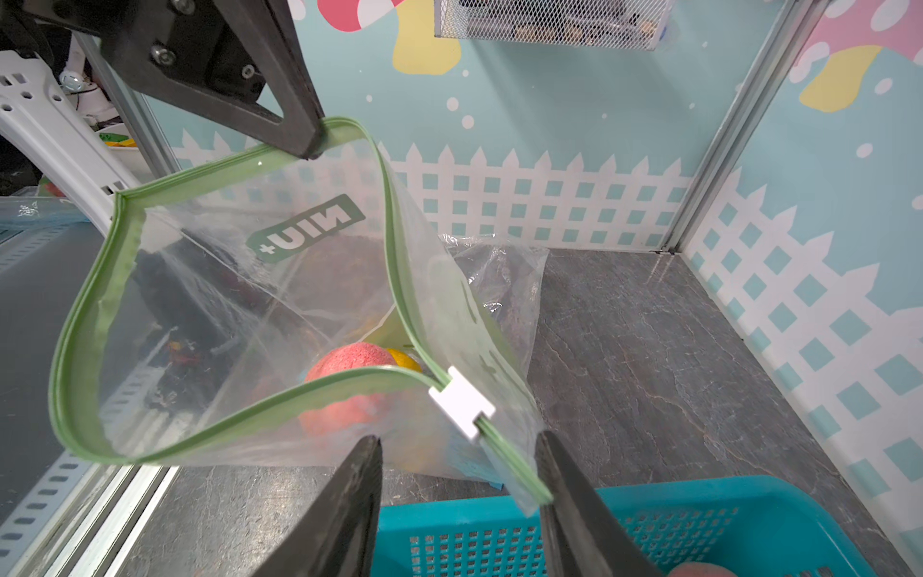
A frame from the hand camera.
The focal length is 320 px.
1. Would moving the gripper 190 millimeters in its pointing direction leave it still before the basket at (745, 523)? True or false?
False.
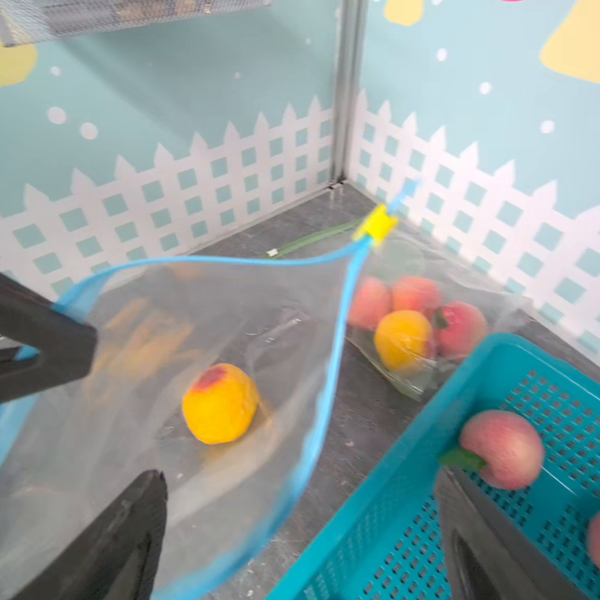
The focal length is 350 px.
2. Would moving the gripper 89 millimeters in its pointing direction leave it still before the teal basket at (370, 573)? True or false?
True.
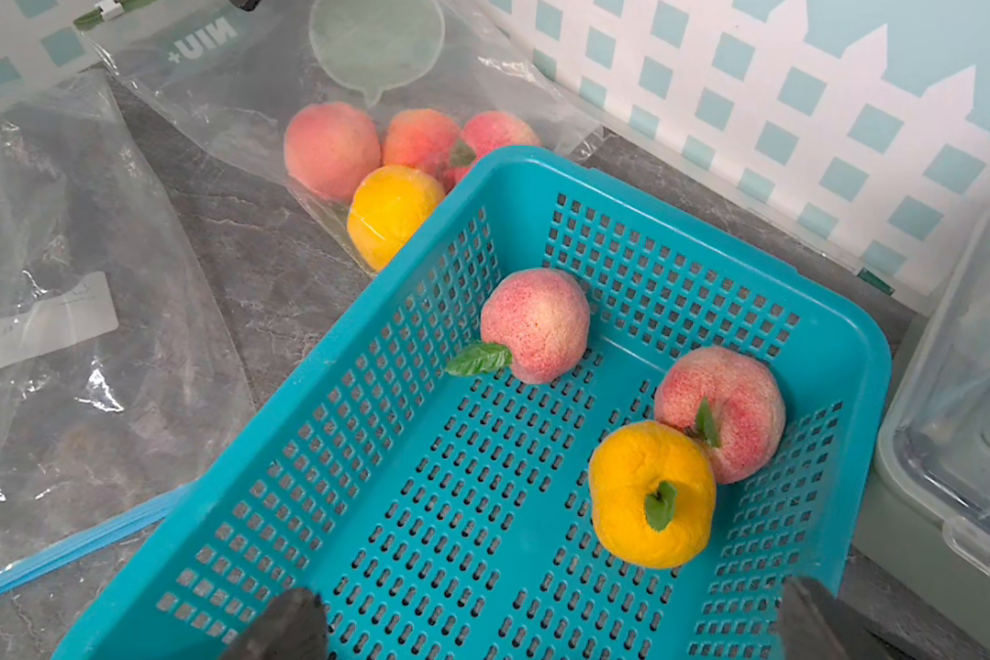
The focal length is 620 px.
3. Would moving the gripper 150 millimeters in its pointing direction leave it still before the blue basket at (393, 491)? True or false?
True.
